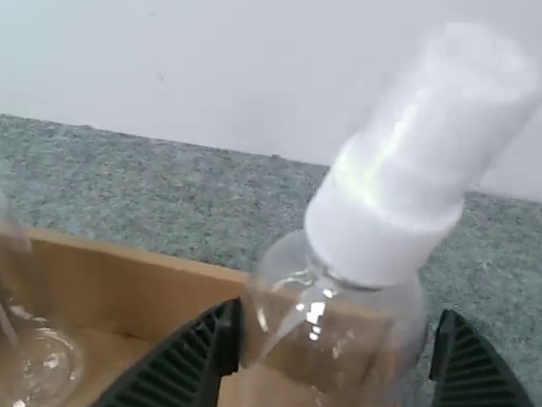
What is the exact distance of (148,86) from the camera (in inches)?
12.27

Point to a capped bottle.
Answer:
[415, 179]

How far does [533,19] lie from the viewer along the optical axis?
0.754 feet

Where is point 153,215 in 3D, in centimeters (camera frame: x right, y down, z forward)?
(-7.0, 0.8, 28.1)

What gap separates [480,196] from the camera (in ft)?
0.991

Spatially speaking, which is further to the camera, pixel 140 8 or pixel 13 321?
pixel 140 8

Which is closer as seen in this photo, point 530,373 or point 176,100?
point 530,373

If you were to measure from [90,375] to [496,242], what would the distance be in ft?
0.746

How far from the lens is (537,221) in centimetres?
28.5

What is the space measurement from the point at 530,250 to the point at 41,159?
1.029 feet

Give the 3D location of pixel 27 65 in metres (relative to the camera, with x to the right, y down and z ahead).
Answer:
(-0.162, -0.092, 0.322)

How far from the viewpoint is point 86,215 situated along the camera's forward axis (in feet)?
0.913

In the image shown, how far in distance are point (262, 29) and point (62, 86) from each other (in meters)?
0.150

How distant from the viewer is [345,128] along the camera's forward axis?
0.299 m

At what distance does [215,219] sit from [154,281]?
0.099 metres

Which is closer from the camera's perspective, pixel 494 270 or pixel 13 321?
pixel 13 321

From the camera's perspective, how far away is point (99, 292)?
0.643 feet

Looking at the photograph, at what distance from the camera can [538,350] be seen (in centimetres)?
21.7
